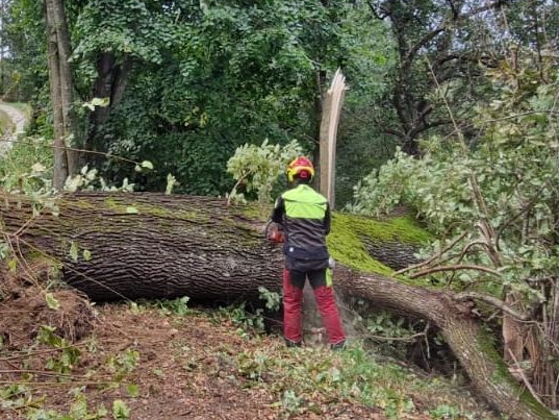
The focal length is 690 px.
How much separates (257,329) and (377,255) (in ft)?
5.99

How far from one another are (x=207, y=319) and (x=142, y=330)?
0.92 metres

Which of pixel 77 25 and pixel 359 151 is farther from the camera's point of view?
pixel 359 151

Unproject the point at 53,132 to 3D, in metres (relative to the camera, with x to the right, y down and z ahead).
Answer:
(-3.74, -1.28, 11.18)

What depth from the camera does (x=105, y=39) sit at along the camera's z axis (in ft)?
30.6

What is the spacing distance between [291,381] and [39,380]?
1.60 meters

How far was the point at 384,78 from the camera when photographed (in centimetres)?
1510

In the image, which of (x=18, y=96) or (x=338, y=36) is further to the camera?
(x=18, y=96)

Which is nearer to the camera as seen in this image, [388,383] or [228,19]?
[388,383]

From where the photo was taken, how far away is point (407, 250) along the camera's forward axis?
7507mm

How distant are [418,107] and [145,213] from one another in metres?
11.7

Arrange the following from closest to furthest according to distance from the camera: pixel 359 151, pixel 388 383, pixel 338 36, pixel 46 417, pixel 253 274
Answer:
pixel 46 417 → pixel 388 383 → pixel 253 274 → pixel 338 36 → pixel 359 151

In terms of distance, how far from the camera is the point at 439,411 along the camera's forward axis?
15.2ft

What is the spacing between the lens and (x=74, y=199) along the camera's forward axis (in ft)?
19.3

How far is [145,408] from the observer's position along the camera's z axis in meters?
3.77

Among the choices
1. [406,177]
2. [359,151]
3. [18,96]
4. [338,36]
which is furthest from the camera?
[18,96]

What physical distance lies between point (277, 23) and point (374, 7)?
19.9 ft

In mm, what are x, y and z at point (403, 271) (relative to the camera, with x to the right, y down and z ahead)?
(1189, 592, 6683)

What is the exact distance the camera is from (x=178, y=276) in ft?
19.1

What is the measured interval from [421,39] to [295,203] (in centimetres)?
1094

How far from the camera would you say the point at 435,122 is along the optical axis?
15994 millimetres

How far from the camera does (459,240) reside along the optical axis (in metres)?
6.08

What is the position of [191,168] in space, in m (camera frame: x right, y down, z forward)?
(-1.51, -0.71, 11.56)
